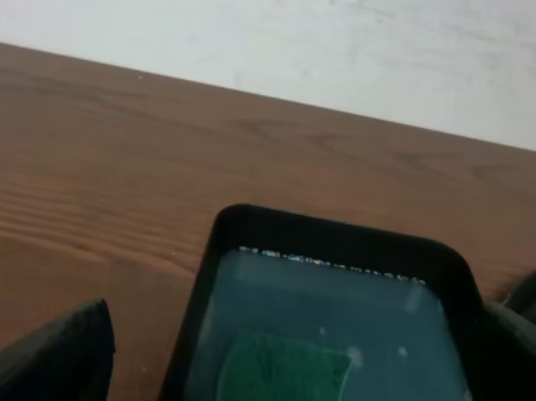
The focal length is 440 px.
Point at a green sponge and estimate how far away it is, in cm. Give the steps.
Location: (282, 375)
Edge pixels: (222, 372), (347, 372)
Size in the image = 347 - 222 = 125 px
Real size ~ 7.0 cm
Depth = focal length * real size / size in the image = 440 * 7.0 / 125 = 24.6 cm
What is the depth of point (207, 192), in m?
0.391
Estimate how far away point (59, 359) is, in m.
0.075
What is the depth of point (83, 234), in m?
0.320
